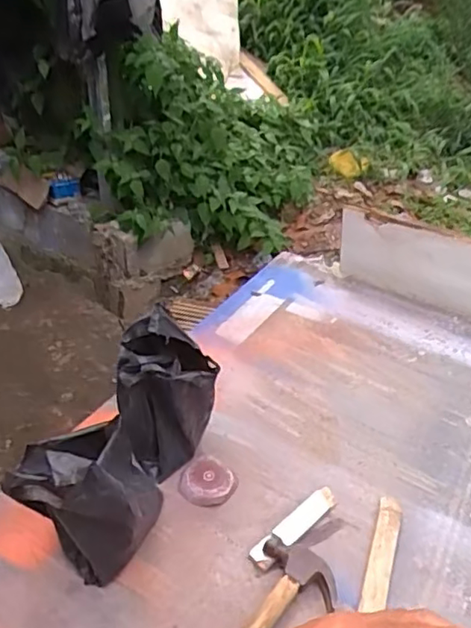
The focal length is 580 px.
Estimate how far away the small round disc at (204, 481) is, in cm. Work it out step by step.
Endpoints: (187, 465), (226, 501)
Actual size: about 8.4 cm
Size in pixels = sqrt((226 - 187)^2 + (501 - 465)^2) = 53 px
Distance from the camera = focal length * actual size / size in pixels = 580 * 8.4 / 53 = 91.9 cm
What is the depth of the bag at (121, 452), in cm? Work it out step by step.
Endpoints: (219, 366), (63, 551)
Actual size: about 33.2 cm
Size in pixels = sqrt((219 - 63)^2 + (551 - 366)^2) = 242 px
Distance from the camera = focal length * actual size / size in pixels = 580 * 33.2 / 242 = 79.6 cm
